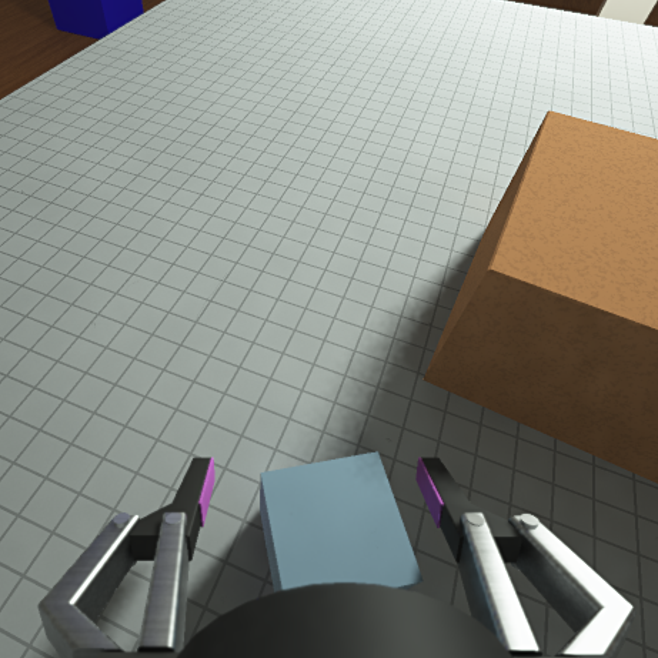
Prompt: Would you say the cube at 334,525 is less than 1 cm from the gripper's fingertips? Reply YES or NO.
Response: NO

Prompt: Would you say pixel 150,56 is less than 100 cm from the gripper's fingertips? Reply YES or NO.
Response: YES

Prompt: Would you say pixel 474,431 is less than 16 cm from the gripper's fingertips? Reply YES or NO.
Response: YES

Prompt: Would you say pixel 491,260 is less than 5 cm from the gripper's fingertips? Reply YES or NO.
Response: NO

